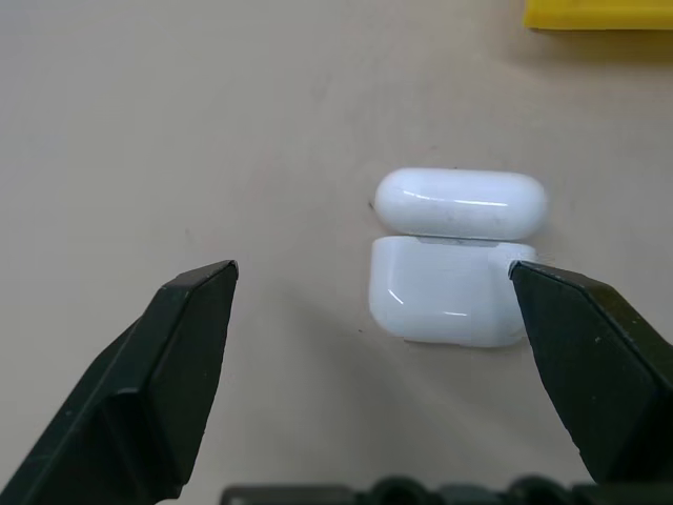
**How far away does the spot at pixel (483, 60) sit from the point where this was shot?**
0.155 metres

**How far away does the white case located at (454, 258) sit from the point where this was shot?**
0.119 metres

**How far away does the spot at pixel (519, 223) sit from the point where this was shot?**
0.115 metres

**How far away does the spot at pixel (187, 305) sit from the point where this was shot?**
0.071 metres

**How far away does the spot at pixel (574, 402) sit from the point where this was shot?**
0.076 metres

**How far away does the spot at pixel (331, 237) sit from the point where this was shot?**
0.140 metres

